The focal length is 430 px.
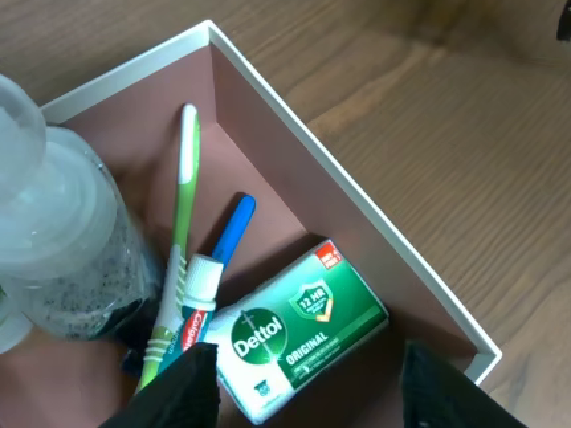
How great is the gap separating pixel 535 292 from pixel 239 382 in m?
0.19

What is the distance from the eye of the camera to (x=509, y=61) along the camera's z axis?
31.9 centimetres

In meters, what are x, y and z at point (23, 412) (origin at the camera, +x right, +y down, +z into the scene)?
(-0.130, 0.099, 0.217)

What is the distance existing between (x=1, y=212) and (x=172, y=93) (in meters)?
0.13

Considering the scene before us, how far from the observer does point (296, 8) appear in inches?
12.33

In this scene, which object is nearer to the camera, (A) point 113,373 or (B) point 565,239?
(A) point 113,373

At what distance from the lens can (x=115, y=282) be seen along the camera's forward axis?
146 mm

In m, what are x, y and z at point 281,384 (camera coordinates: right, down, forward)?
(-0.002, 0.083, 0.209)

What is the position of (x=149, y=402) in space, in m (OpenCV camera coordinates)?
(-0.021, 0.029, 0.068)

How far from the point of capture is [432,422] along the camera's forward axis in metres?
0.07

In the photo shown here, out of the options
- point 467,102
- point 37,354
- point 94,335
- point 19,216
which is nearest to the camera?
point 19,216

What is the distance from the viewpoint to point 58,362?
22.6cm

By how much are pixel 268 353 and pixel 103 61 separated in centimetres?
21.4

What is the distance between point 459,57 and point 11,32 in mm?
310

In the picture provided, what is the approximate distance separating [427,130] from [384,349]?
0.15 m

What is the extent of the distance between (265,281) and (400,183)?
11.3 centimetres

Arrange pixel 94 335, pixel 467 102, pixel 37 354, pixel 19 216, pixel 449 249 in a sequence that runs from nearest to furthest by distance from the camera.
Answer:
pixel 19 216
pixel 94 335
pixel 37 354
pixel 449 249
pixel 467 102

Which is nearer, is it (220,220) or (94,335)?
(94,335)

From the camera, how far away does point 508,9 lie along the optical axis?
0.34 metres

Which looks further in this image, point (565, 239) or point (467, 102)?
point (467, 102)

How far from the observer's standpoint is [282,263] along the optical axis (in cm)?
25.3

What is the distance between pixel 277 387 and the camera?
20.8 centimetres

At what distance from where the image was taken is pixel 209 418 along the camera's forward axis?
0.291 ft
